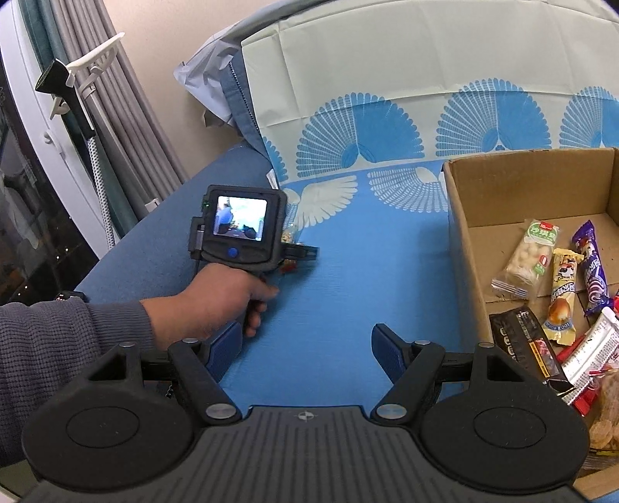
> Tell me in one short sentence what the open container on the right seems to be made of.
It seems to be made of brown cardboard.
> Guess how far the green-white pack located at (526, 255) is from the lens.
23 centimeters
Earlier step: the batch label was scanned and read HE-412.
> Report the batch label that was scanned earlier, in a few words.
Batch label HE-412
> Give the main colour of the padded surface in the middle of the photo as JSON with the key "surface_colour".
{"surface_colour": "blue"}
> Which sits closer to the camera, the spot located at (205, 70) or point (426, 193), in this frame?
point (426, 193)
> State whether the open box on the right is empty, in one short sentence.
No, the box has several packaged snacks in it.
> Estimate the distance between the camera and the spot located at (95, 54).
42 centimeters
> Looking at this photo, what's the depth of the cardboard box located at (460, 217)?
21 centimeters
